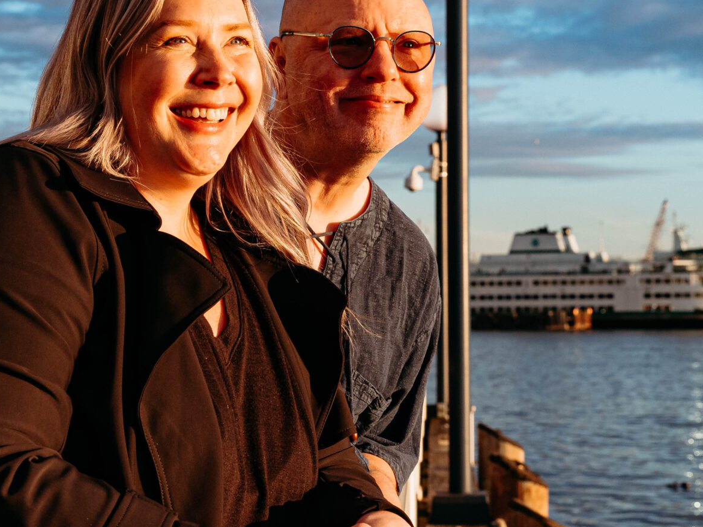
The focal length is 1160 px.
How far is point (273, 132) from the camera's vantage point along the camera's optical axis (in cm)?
303

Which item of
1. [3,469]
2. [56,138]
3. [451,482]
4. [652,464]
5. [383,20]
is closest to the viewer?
[3,469]

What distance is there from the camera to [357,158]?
299cm

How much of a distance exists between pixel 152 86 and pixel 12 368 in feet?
1.91

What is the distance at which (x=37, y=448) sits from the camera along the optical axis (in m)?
1.42

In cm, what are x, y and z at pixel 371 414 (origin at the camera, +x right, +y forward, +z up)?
(5, 283, -37)

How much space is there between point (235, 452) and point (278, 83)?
974 mm

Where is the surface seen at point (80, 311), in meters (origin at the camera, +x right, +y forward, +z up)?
(-0.36, 1.52, -0.06)

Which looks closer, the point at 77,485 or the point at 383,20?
the point at 77,485

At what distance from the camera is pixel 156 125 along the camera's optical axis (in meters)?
1.82

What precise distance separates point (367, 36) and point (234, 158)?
0.98 metres

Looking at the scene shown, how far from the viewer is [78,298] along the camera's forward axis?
59.7 inches

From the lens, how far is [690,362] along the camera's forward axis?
2957 inches

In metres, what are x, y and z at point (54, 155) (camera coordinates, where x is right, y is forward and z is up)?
(-0.42, 1.61, 0.15)

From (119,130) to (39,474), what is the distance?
2.06ft

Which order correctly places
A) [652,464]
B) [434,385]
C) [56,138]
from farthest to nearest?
[434,385] > [652,464] > [56,138]

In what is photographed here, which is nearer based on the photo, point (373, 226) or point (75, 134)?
point (75, 134)

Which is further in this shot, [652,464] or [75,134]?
[652,464]

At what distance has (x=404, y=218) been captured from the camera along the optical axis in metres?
3.24

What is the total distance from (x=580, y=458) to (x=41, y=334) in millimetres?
26884

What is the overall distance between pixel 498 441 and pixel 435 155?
11.4ft

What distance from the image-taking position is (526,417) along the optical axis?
3678cm

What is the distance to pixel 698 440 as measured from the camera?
108 ft
